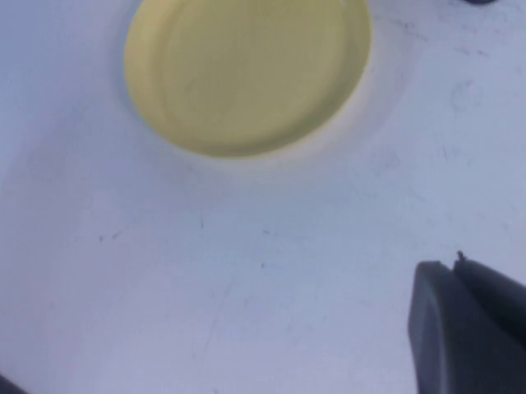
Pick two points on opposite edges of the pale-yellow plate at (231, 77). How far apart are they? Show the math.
Real size ≈ 18.3 cm
Opposite edges: (126, 77), (359, 77)
Apparent size = 359 - 126 = 233 px
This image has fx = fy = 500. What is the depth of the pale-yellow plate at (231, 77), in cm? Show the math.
Distance = focal length × real size / apparent size = 500 × 18.3 / 233 = 39.3 cm
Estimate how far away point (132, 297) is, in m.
0.37
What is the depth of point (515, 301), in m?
0.09
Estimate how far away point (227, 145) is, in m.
0.38
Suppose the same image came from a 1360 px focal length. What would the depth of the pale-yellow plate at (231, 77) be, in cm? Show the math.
Distance = focal length × real size / apparent size = 1360 × 18.3 / 233 = 106.8 cm
